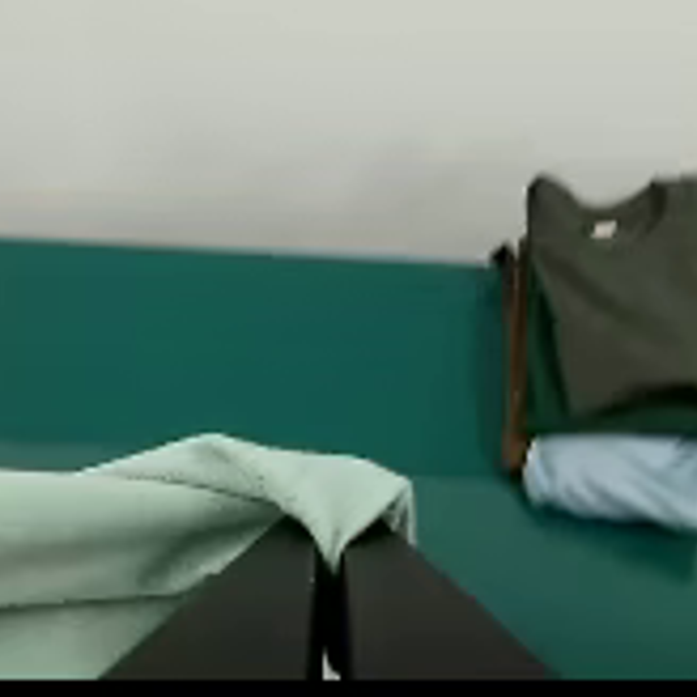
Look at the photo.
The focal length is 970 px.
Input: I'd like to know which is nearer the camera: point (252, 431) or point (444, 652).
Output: point (444, 652)
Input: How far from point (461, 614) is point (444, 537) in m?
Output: 0.699
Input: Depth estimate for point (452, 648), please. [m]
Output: 0.112
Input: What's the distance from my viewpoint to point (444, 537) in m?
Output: 0.807
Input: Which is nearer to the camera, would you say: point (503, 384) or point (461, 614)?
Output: point (461, 614)
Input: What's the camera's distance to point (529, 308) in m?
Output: 0.923
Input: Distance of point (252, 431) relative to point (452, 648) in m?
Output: 0.771
